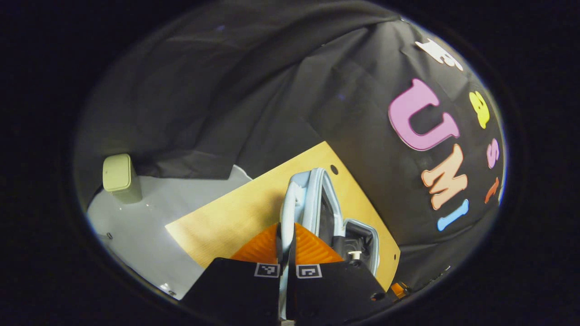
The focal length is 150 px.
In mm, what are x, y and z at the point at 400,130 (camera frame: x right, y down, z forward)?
(476, -162, 482)

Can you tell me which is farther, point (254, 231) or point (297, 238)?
point (254, 231)

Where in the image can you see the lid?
[317,199]

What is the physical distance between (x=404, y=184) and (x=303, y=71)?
784 millimetres

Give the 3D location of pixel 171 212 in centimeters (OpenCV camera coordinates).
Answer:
(-69.8, 32.8, 59.2)

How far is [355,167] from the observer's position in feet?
2.25

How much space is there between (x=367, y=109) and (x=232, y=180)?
101.7 cm

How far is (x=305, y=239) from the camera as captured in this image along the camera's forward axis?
10.7 cm

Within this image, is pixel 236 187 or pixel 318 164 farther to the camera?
pixel 236 187

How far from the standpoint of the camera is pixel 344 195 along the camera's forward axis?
0.55m

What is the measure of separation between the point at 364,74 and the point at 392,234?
1.02 m

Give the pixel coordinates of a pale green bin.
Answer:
(118, 176)

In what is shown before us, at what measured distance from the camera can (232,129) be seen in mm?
692

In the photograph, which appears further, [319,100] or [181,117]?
[319,100]

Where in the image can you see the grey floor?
(149, 226)

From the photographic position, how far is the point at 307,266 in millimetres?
65

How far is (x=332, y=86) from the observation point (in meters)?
0.58

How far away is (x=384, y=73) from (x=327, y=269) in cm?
73.9

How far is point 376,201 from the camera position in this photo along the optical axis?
26.28 inches

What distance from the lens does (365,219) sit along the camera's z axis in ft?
1.79
